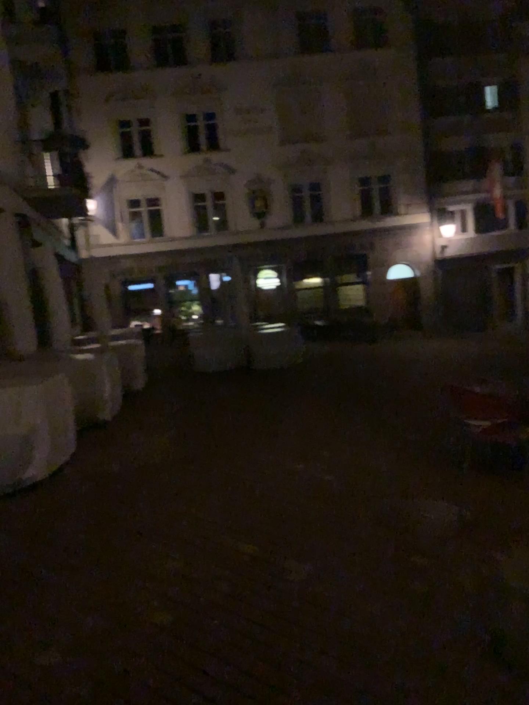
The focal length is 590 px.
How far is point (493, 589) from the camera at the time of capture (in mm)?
3064

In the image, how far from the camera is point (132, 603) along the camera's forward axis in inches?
124

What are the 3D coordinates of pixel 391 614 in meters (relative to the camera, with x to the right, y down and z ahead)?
(0.64, 1.36, 2.97)

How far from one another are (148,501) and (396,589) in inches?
87.1

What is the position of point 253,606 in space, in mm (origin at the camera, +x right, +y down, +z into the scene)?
(-51, 1370, 3100)

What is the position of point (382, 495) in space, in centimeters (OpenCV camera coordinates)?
(95, 120, 469)

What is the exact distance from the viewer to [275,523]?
421 cm

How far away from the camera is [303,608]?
306 centimetres

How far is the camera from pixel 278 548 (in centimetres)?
380

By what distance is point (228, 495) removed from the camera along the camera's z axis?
15.7 feet

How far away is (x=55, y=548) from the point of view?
12.8 feet

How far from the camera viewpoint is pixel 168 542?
12.9ft

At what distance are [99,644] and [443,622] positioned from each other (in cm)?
165

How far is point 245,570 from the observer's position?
11.5ft
